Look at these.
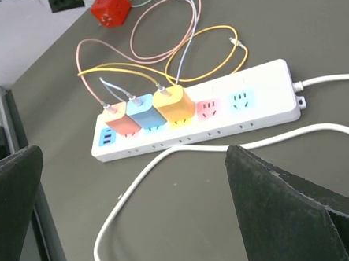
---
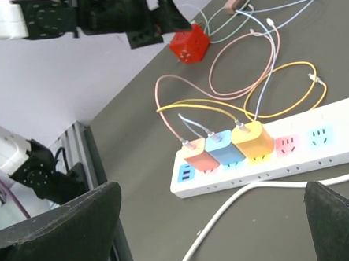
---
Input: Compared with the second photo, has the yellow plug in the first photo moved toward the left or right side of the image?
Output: Left.
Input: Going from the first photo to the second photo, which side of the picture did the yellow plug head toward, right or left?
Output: Right.
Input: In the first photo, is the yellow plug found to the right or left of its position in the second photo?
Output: Left.
